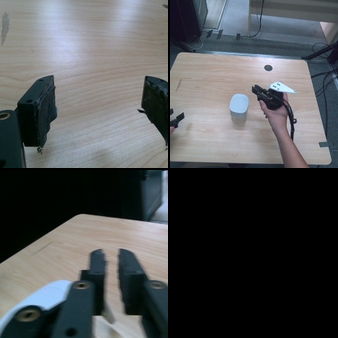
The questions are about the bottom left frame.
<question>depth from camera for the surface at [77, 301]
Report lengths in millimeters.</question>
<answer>61 millimeters</answer>
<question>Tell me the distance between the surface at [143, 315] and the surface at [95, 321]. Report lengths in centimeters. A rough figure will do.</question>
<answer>19 centimeters</answer>
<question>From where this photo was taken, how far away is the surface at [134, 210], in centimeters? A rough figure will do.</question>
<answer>139 centimeters</answer>
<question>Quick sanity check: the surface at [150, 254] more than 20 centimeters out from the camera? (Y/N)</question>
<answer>Y</answer>
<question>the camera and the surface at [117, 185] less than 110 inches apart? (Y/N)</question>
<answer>Y</answer>
